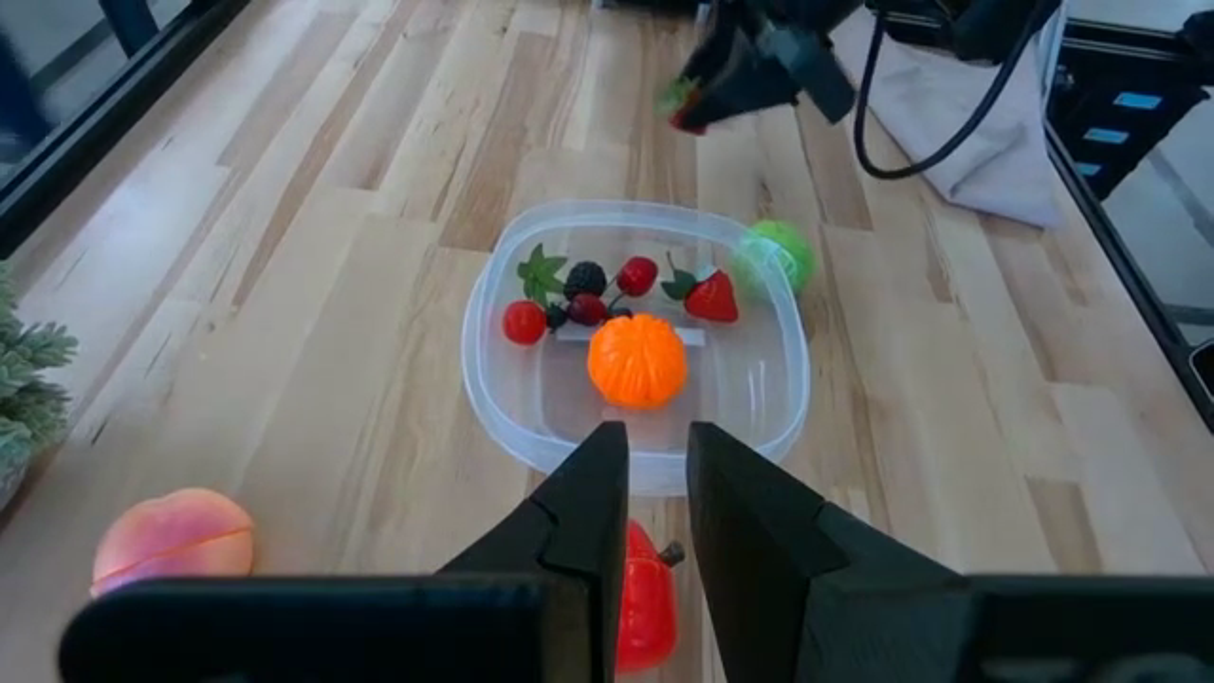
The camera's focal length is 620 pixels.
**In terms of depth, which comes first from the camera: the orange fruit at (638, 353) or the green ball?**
orange fruit

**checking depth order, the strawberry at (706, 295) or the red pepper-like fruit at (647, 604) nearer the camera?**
red pepper-like fruit

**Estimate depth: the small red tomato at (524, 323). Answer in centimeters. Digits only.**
34

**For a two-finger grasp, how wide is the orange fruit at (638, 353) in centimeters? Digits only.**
5

